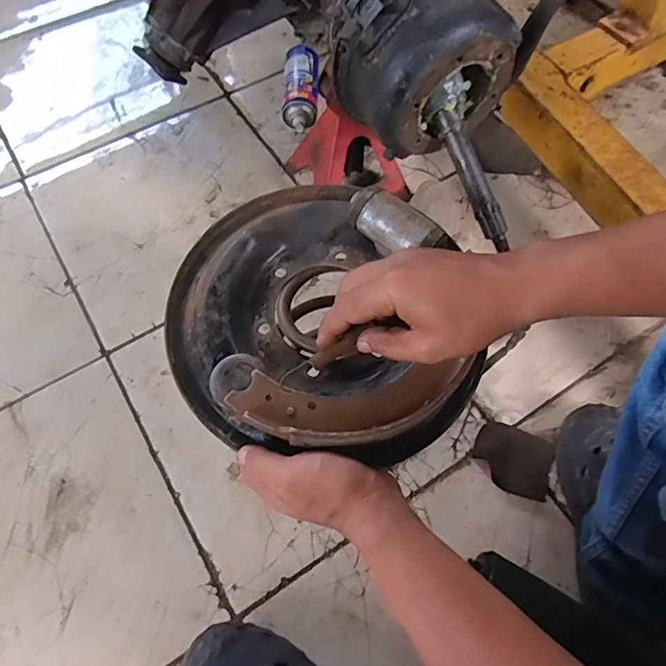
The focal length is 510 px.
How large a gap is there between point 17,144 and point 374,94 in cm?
74.7

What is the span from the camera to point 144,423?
71.0 cm

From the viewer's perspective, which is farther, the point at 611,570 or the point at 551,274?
the point at 611,570

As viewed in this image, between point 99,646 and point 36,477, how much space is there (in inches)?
8.85

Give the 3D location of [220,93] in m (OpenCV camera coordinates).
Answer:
(-0.220, -0.469, 1.010)

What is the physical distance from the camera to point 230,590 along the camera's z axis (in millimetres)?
614

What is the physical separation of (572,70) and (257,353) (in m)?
0.711

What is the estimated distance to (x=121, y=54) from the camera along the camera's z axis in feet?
3.448

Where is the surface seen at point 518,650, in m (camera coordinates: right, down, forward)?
(0.097, 0.166, 0.268)

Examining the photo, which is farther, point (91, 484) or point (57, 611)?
point (91, 484)

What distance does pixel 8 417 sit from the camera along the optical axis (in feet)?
2.327

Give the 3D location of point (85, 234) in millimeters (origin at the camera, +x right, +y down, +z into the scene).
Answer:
(-409, -163, 850)

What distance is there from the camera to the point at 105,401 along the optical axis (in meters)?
0.721

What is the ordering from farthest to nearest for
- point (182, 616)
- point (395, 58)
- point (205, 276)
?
point (182, 616), point (395, 58), point (205, 276)

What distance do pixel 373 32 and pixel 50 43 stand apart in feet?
2.944

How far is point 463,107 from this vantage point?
59.3cm

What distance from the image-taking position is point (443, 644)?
28.0 centimetres

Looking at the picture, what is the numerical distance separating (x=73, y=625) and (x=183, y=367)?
1.285ft

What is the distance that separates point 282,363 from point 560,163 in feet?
1.879

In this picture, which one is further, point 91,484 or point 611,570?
point 91,484

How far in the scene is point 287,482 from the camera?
0.348 meters

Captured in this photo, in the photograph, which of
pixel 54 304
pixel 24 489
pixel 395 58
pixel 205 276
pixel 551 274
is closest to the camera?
pixel 551 274

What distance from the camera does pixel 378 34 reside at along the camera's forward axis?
498 millimetres
